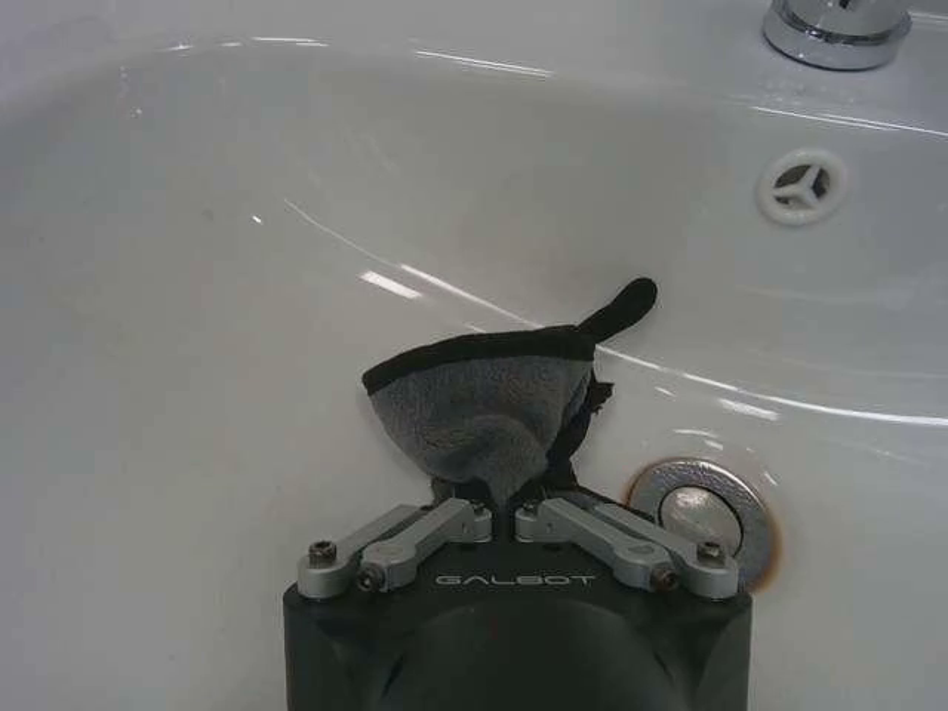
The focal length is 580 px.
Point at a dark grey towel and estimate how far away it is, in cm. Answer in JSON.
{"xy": [492, 408], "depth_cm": 19.7}
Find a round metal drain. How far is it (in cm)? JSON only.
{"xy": [696, 499], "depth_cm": 23.2}
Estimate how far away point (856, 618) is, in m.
0.21
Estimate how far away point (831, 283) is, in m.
0.22
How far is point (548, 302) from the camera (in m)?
0.26
